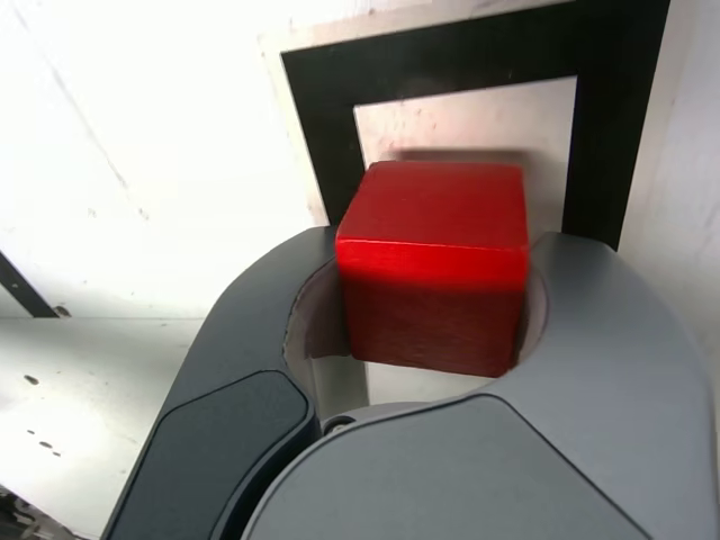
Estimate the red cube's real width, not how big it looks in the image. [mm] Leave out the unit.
40
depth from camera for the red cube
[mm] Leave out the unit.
92
